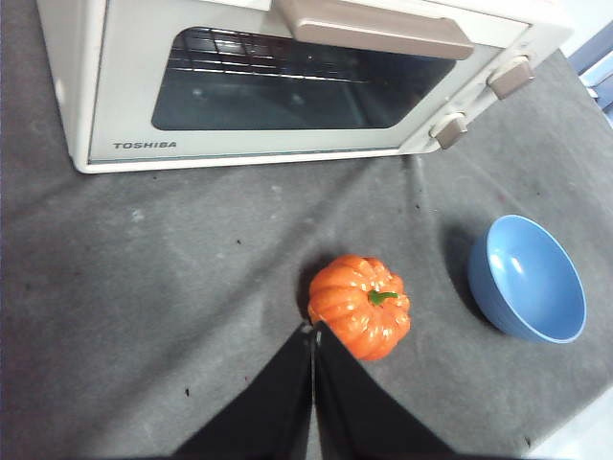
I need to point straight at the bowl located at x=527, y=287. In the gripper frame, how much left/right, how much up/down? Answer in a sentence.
It's 9.5 in to the right and 6.4 in down in the gripper's frame.
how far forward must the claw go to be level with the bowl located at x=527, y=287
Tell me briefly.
12.8 in or so.
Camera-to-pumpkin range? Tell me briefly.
About 13.1 in from the camera.
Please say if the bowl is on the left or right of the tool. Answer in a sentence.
Pretty sure it's right.
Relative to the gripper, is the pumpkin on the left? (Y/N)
N.
